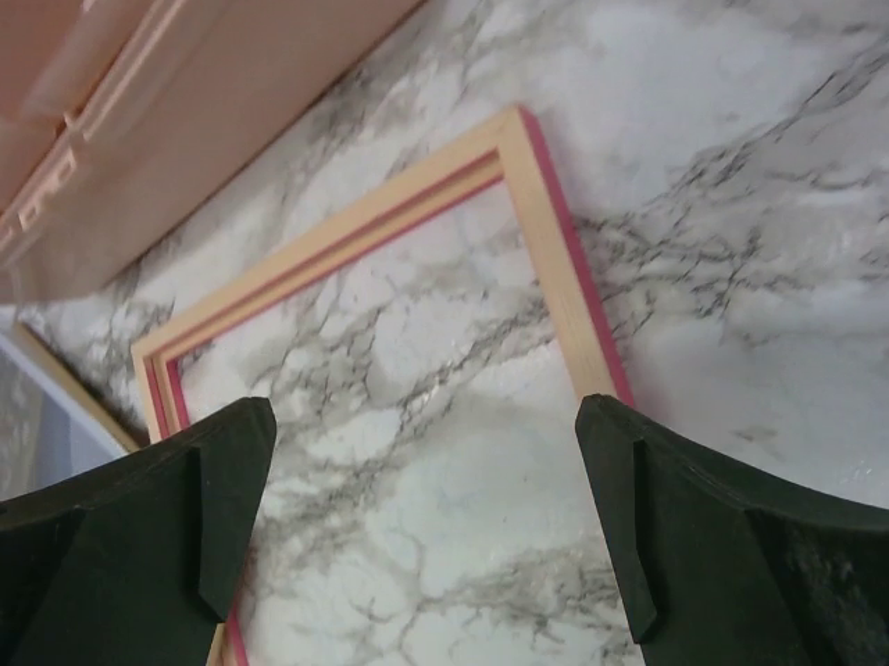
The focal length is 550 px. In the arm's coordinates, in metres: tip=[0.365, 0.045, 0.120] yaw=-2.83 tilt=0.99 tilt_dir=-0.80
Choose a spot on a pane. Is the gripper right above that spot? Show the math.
Pane: pixel (427, 526)
Going straight down, the gripper lands at: (564, 377)
Gap right in the picture ≈ -0.080 m
Gap up in the picture ≈ -0.082 m
Picture right, in the arm's axes = (cos(yaw), sin(yaw)) = (cos(-2.83), sin(-2.83)) = (-0.952, -0.307)
Picture up, in the arm's axes = (-sin(yaw), cos(yaw)) = (0.307, -0.952)
Move = gap right × picture right + gap up × picture up = -0.080 × (-0.952, -0.307) + (-0.082) × (0.307, -0.952) = (0.051, 0.103) m
Goal = tip + move = (0.365, 0.045) + (0.051, 0.103) = (0.416, 0.148) m
Length of the move = √(0.051² + 0.103²) = 0.115 m
Lined up (within 0.02 m)? 0.115 ≥ 0.02, so no
